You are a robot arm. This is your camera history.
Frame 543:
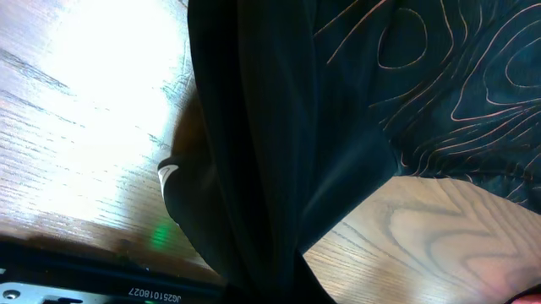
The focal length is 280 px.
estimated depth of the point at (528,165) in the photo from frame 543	269 mm
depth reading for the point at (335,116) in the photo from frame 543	193 mm
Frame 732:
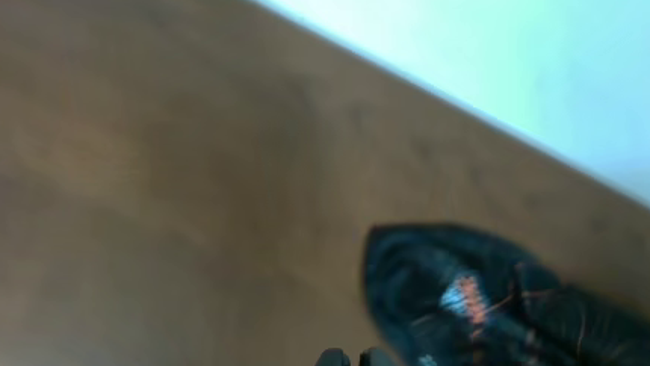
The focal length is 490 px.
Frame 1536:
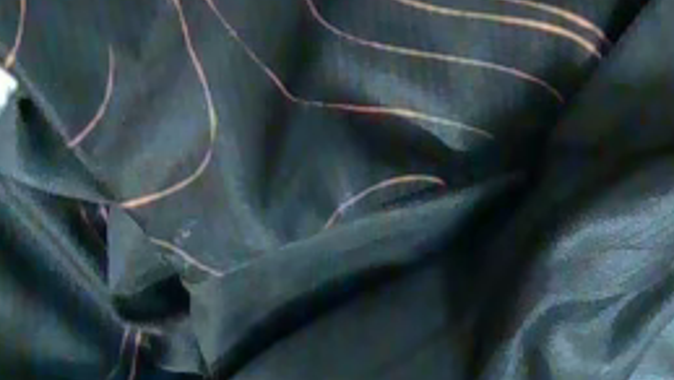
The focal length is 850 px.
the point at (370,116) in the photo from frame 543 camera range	206 mm
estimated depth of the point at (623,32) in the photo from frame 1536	171 mm
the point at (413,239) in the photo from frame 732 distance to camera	632 mm
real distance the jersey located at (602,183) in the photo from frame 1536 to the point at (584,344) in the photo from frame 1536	33 mm
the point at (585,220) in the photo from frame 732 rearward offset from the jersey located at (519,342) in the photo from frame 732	160 mm
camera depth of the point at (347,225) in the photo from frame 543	261 mm
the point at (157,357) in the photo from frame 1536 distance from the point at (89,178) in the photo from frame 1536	49 mm
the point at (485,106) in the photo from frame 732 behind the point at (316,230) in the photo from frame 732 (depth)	143 mm
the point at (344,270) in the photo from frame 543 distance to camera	315 mm
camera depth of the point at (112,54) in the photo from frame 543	135 mm
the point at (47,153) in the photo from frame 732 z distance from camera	531 mm
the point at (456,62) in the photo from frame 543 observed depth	195 mm
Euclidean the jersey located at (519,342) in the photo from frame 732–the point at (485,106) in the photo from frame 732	350 mm
